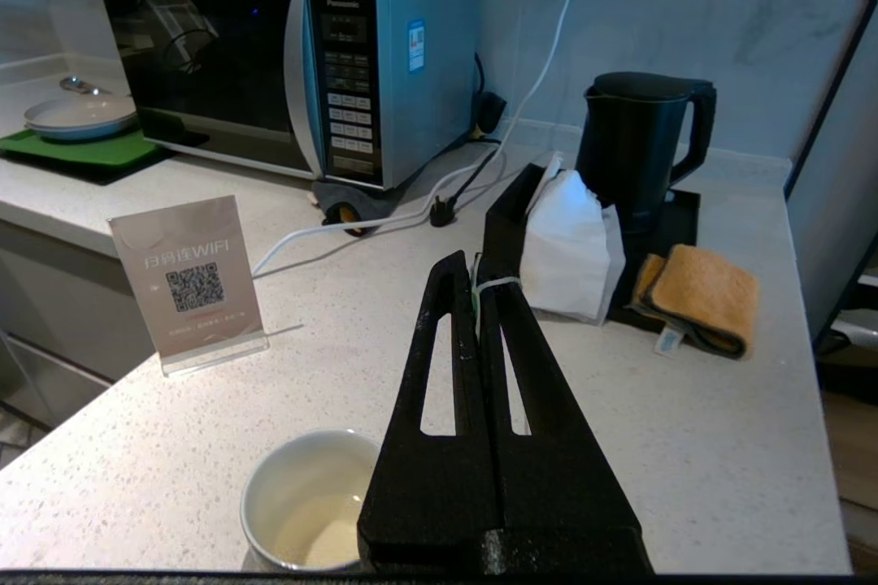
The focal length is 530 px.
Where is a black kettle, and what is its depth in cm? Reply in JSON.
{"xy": [628, 169], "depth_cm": 66.3}
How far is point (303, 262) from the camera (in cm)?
65.1
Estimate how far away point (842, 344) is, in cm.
152.8
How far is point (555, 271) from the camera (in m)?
0.547
